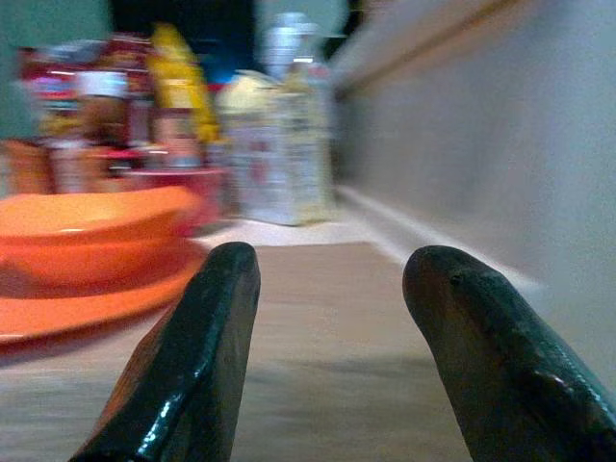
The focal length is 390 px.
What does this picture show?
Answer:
A robot gripper's two dark, shiny fingers reach over a flat surface with orange dishware on the left and a blurry cluster of packages and containers behind it.
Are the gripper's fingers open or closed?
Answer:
The fingers are open, with nothing held between them.
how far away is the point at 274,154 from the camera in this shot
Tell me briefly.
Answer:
Depth: 19.9 in.
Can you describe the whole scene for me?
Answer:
Two dark, glossy gripper fingers stick out over a brownish surface, with orange dishware sitting to the left. Behind that is a blurry group of colourful packages and containers, including something bright yellow and some whitish items. A pale wall or panel runs along the right side.
